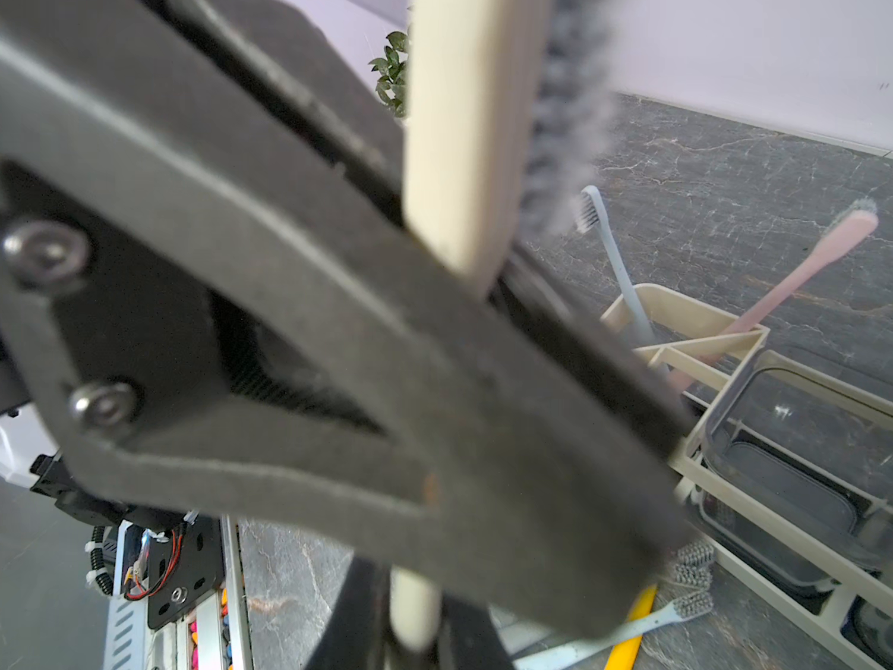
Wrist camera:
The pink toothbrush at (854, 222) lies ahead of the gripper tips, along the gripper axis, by 100 mm.
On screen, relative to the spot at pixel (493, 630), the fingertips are higher.
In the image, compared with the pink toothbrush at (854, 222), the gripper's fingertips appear lower.
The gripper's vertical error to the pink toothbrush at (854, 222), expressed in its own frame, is 44 mm up.
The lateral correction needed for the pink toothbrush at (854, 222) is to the right.
